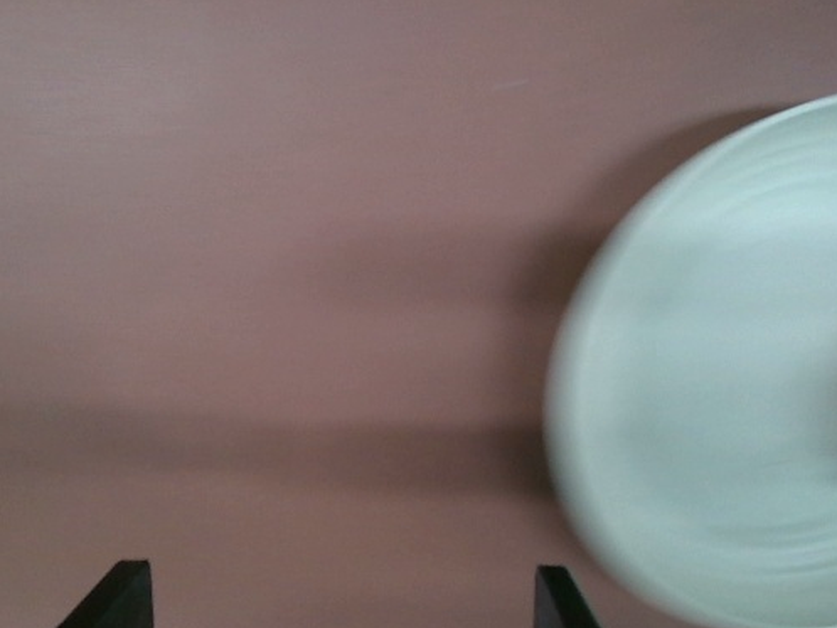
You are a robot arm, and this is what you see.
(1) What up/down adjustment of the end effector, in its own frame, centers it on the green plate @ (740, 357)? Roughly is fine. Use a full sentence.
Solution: The TCP, moving up or down in the tool frame to center on the green plate, needs to go 0.04 m up.
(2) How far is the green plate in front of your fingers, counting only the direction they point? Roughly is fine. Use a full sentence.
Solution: Along the gripper's pointing direction, the green plate lies ahead of the fingertips by 0.11 m.
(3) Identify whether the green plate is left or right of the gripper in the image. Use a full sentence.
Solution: With respect to the fingers, the green plate is located on the right.
